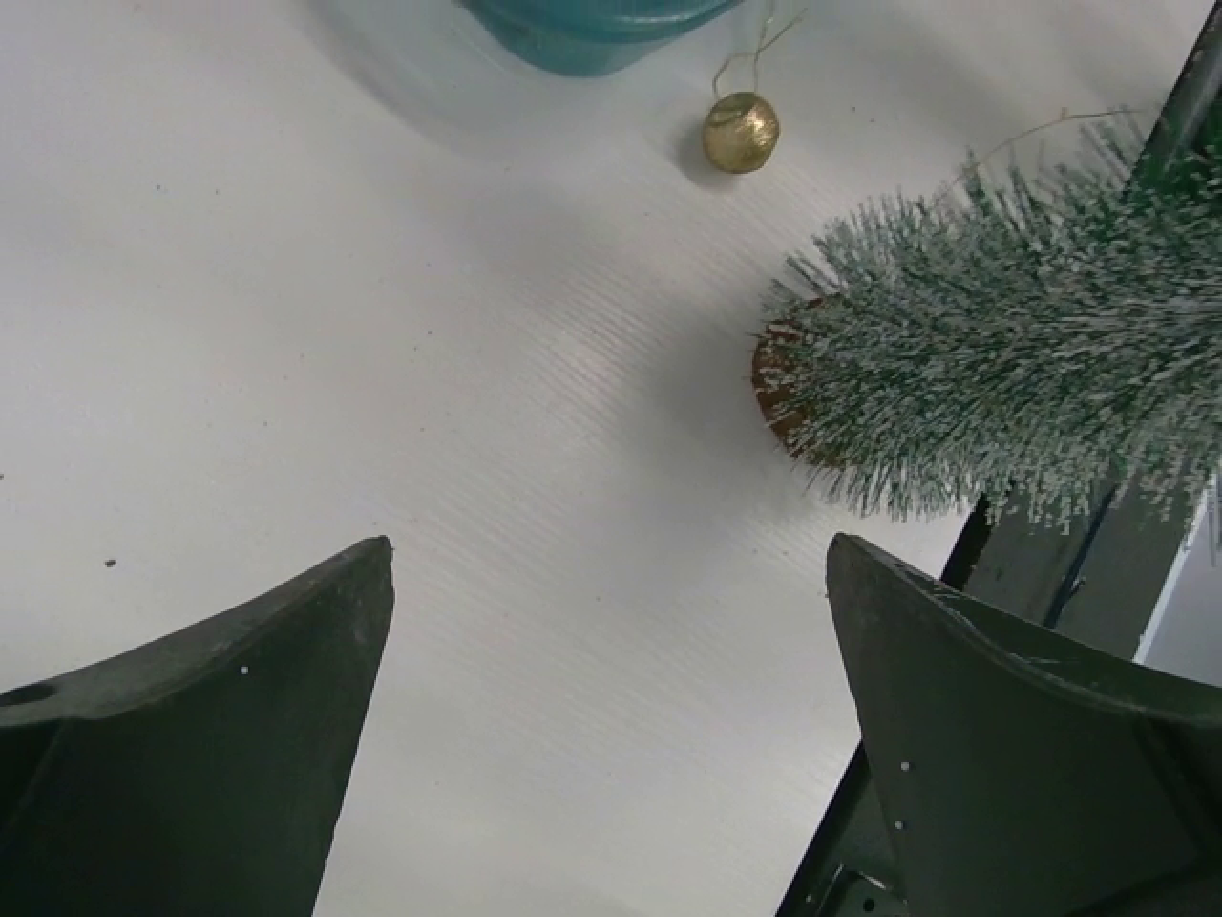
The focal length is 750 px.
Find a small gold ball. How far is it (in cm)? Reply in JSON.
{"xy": [739, 125], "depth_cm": 35.3}
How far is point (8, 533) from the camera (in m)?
0.277
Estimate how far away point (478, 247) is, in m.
0.342
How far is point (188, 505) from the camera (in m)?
0.296
